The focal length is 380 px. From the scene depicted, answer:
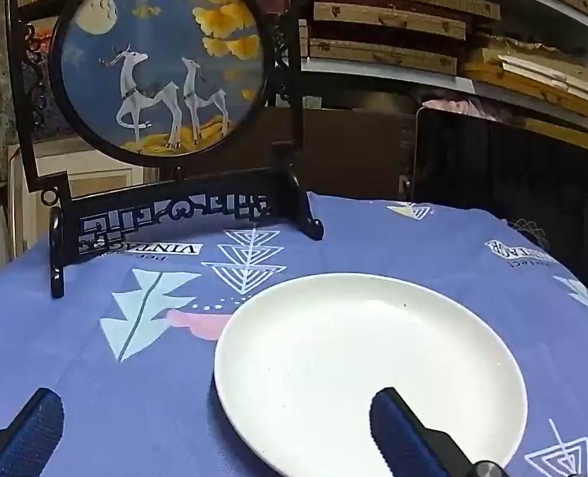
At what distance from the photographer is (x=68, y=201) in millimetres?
419

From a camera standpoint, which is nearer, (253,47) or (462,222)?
(253,47)

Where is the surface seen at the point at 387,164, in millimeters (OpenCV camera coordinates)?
(323, -255, 1255)

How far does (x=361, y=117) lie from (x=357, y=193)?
0.846 feet

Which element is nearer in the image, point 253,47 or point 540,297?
point 540,297

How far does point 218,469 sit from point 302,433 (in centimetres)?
6.3

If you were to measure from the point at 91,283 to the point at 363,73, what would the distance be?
3.627 feet

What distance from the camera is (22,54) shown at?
1.065 feet

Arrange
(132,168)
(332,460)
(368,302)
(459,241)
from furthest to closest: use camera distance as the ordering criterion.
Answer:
(132,168)
(459,241)
(368,302)
(332,460)

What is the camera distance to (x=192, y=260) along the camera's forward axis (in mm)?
475

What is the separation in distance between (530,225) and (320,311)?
1216 mm

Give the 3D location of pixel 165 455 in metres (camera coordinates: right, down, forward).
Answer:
(-0.080, 0.143, 0.209)

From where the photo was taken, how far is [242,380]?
25.8 centimetres

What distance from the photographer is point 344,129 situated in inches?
48.12

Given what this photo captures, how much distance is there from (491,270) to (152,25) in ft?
1.818

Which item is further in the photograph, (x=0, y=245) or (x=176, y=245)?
(x=0, y=245)

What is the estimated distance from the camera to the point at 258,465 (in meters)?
0.212

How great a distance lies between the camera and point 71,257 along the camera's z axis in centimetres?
44.5

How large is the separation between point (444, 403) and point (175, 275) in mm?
327

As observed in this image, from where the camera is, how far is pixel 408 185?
4.178 ft

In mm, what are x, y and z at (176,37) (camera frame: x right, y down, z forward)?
(-138, -268, 430)

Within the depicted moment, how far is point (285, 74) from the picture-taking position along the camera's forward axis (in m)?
0.535

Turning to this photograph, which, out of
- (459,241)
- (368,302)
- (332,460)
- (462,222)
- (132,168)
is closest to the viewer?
(332,460)
